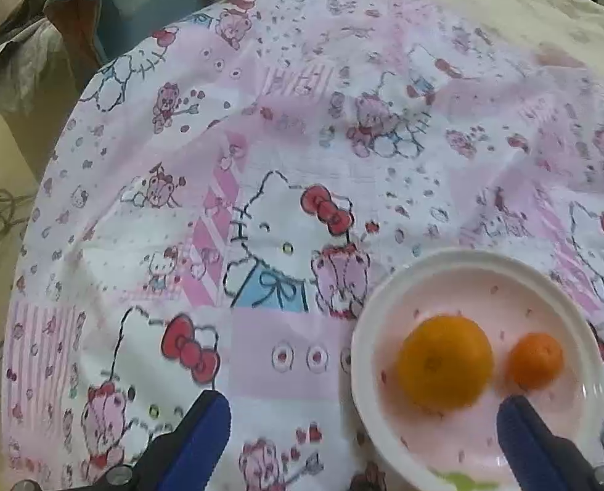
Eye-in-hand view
Work out how far the point at 126,192 is from the point at 212,24. Answer in centimeters. Format: JSON Answer: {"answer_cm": 23}
Work out which of the point at 356,146 and the point at 547,354 is closer to the camera. Format: JSON Answer: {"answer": "point at 547,354"}
Where along the depth axis is the point at 212,24, counting from the camera, in centimeters? Format: JSON Answer: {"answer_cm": 38}
Please compare the point at 600,125 and the point at 126,192 and say which is nearer to the camera. Format: JSON Answer: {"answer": "point at 126,192"}
Find the real distance, not the image one, between the point at 435,170 and the point at 547,354. Answer in centimeters. Format: JSON Answer: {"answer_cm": 21}
